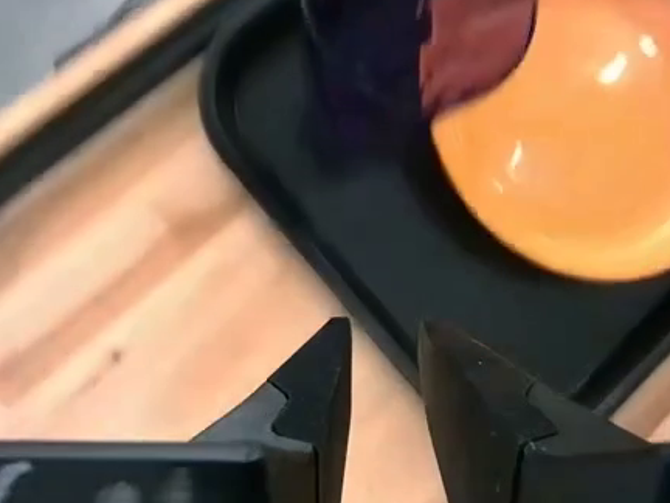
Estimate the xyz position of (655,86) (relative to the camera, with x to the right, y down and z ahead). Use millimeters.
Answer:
(240, -124, 368)

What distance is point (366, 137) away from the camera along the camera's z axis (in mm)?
338

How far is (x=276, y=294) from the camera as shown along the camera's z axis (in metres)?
0.325

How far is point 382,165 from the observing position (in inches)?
13.40

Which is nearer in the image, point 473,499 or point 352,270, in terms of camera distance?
point 473,499

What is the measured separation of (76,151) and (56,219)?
0.044 metres

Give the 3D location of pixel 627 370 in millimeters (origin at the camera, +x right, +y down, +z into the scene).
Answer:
(203, 82, 341)

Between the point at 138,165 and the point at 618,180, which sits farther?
the point at 618,180

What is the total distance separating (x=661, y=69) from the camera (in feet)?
1.208

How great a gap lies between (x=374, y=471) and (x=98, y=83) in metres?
0.298

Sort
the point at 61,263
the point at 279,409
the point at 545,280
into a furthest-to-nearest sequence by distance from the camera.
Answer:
the point at 545,280
the point at 61,263
the point at 279,409

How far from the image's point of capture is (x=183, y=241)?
1.044 feet

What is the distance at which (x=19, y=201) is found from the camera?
1.002 feet

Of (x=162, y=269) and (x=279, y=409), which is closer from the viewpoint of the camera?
(x=279, y=409)

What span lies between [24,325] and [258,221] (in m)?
0.153

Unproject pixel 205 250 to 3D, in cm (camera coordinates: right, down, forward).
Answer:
(-8.2, 0.0, 32.0)

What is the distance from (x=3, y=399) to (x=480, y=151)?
33.9 centimetres

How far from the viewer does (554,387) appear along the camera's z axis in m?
0.346

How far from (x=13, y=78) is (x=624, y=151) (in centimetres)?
122.3

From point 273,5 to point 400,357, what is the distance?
0.236 m

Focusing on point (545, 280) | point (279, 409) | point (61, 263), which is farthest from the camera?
point (545, 280)

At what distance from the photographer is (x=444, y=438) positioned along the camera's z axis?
87 millimetres

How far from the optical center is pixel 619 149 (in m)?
0.362
